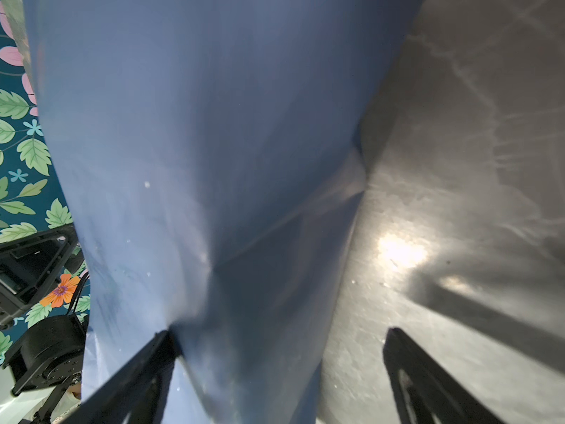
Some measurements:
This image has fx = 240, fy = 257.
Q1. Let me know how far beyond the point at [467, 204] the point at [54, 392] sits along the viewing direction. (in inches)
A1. Roughly 10 inches farther from the camera.

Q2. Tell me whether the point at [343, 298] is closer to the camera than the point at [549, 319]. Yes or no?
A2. no

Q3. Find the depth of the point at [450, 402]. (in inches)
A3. About 3 inches from the camera.

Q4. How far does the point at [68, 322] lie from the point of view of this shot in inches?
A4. It's roughly 15 inches from the lens.

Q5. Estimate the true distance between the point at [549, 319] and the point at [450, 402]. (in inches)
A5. Just about 2 inches.

